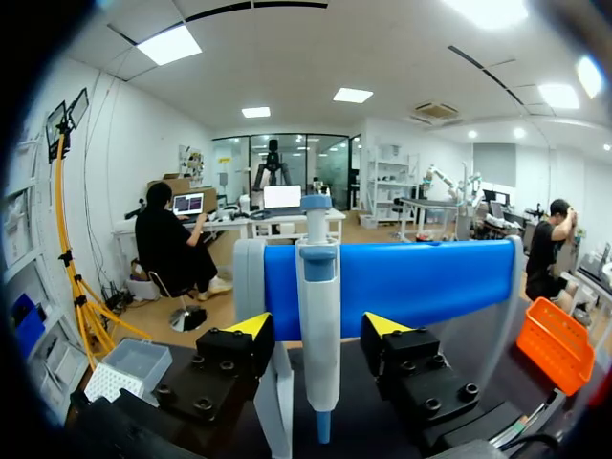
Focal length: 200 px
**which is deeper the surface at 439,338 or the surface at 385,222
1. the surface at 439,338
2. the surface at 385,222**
2. the surface at 385,222

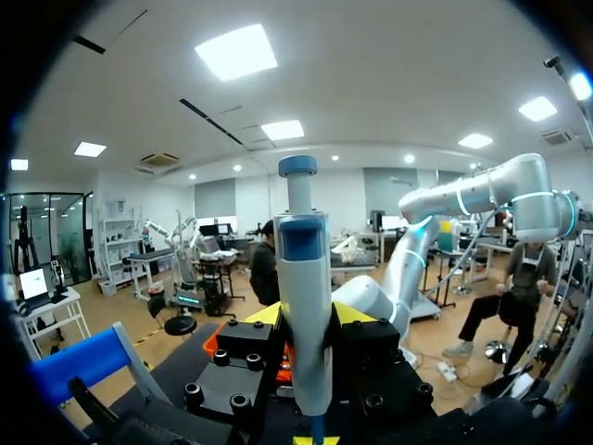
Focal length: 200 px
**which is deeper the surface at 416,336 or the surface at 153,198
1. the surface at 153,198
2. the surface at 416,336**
1. the surface at 153,198

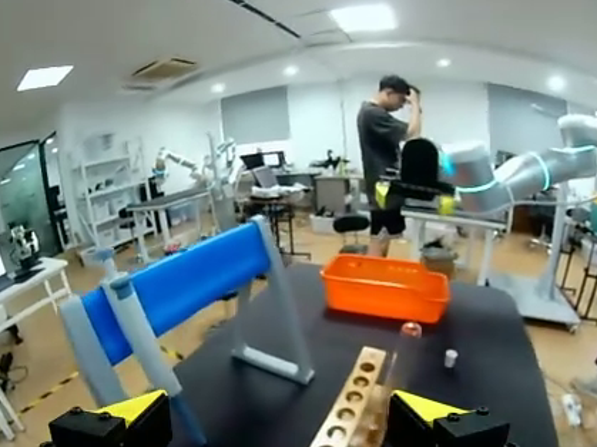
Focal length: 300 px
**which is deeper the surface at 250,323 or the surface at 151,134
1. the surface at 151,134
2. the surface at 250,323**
1. the surface at 151,134

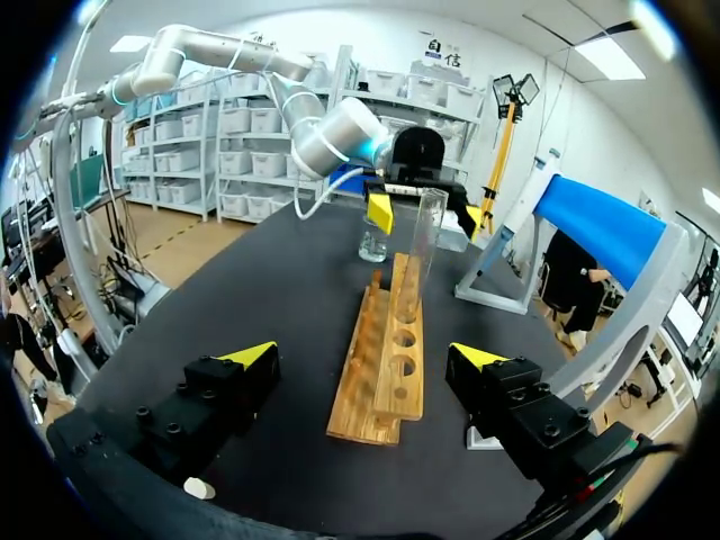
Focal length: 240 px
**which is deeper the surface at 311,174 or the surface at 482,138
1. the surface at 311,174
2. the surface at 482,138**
2. the surface at 482,138

